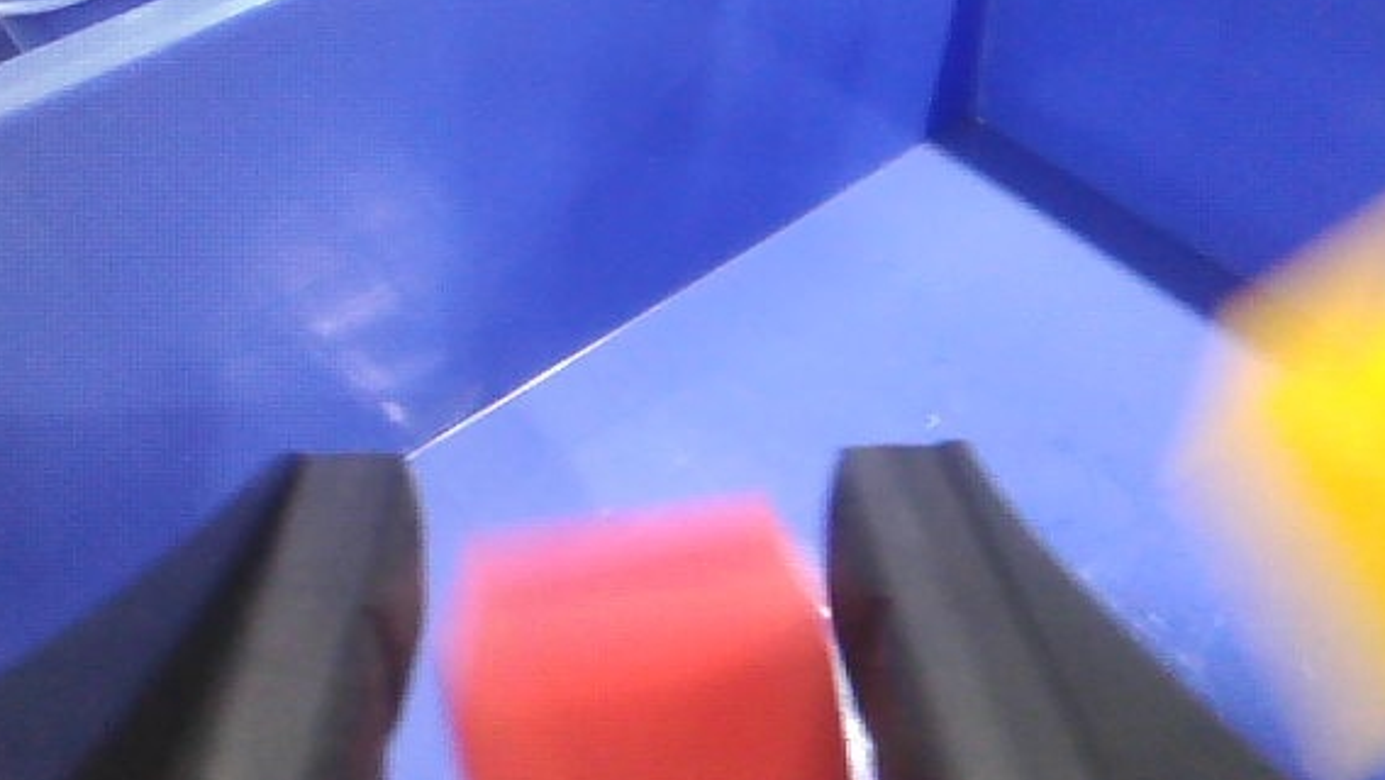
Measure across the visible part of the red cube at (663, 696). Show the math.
True size ≈ 3.3 cm
Edges: (455, 726), (832, 673)
Apparent size = √((832 - 455)² + (726 - 673)²) = 381 px
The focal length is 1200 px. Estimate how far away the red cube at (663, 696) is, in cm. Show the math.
Depth = focal length · true size / apparent size = 1200 · 3.3 / 381 = 10.4 cm
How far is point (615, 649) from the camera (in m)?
0.104
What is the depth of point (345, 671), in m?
0.082
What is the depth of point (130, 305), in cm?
29.8
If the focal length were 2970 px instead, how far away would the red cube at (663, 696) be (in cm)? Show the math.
Depth = focal length · true size / apparent size = 2970 · 3.3 / 381 = 25.7 cm
